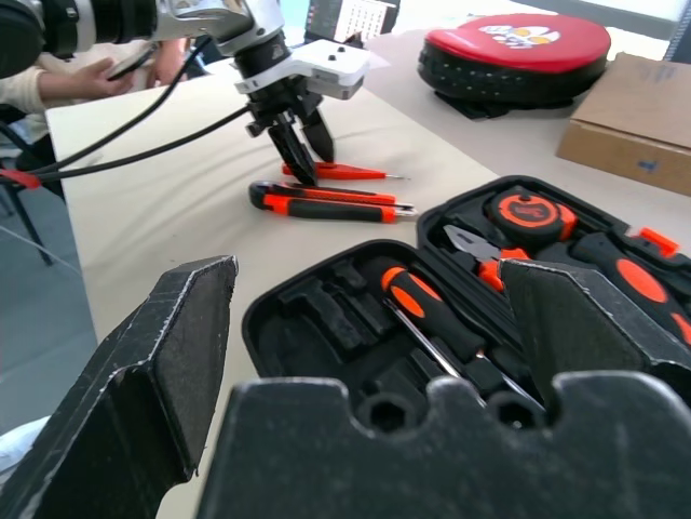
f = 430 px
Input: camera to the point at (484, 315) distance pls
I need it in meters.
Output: 0.272 m
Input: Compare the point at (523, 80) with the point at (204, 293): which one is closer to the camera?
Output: the point at (204, 293)
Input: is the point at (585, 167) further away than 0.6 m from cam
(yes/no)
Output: no
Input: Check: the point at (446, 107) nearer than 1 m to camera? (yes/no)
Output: yes
